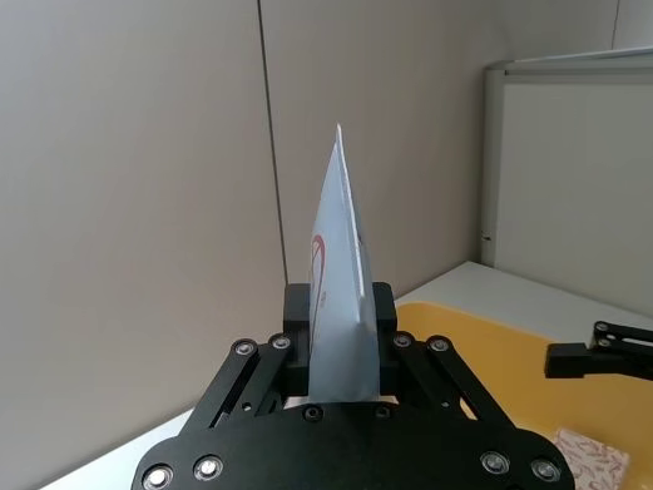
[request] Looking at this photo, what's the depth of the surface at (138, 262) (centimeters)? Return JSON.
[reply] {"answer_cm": 51.1}
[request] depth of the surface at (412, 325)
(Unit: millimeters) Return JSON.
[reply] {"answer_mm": 588}
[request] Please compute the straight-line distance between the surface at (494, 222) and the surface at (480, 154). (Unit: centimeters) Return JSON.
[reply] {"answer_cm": 12.7}
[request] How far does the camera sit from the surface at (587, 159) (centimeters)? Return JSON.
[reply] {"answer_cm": 74.1}
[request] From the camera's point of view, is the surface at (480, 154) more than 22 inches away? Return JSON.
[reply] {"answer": true}
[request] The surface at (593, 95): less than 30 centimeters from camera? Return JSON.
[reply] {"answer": false}
